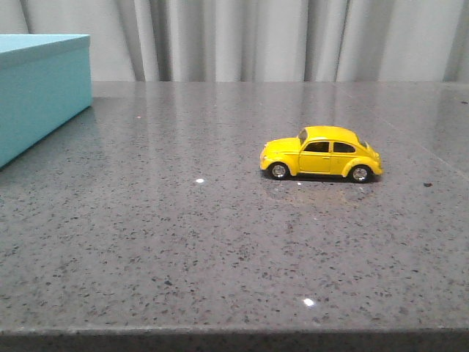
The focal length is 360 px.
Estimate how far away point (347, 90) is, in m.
0.756
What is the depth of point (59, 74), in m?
0.438
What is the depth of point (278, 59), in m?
0.740
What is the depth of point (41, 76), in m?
0.397
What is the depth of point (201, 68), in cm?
82.5
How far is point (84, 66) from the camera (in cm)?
51.2
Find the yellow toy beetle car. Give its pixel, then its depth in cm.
(338, 151), 30.4 cm
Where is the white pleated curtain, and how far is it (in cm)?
(133, 40), 79.1 cm
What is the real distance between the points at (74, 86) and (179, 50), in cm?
31.1
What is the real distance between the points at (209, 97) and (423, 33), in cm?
47.9
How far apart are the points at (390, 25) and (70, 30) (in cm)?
66.9
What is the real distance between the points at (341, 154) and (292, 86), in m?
0.478
